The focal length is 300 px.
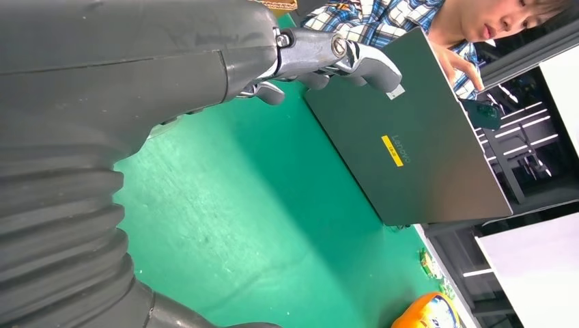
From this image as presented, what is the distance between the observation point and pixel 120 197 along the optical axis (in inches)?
7.33
